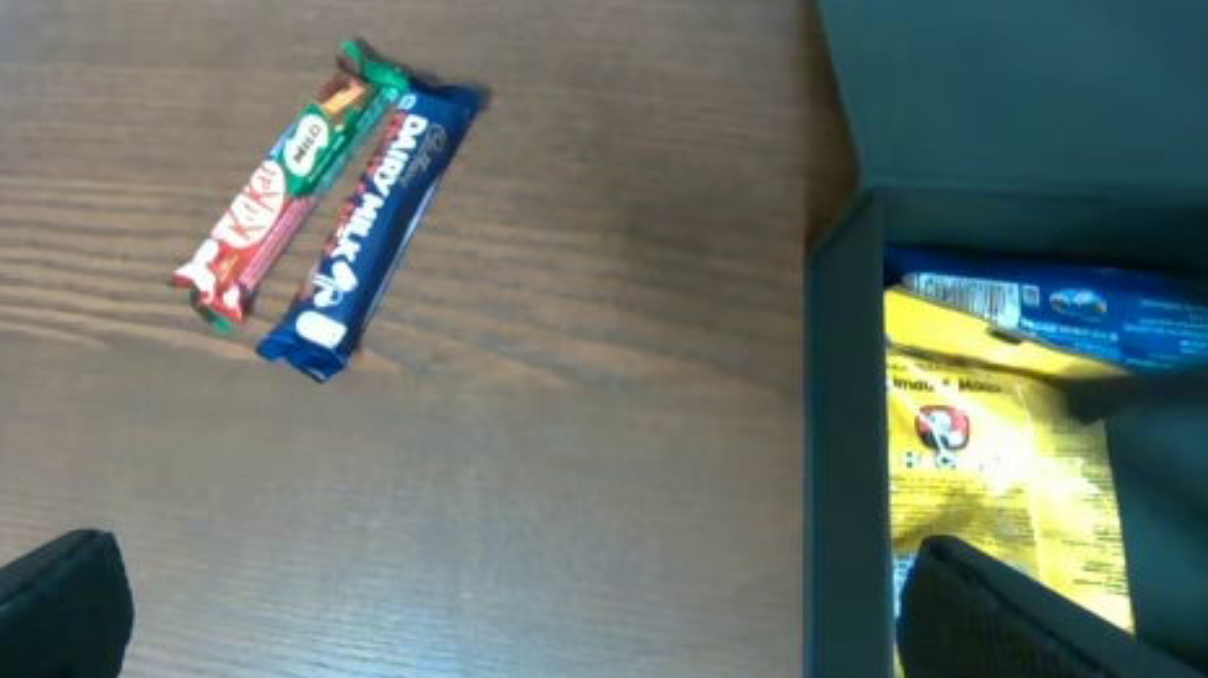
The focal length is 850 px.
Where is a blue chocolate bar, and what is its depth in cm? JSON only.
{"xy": [310, 341], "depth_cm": 35.1}
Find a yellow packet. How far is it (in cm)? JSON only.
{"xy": [1004, 487], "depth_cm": 28.5}
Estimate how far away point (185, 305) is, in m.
0.382
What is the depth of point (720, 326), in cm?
35.8
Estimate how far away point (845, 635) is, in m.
0.281
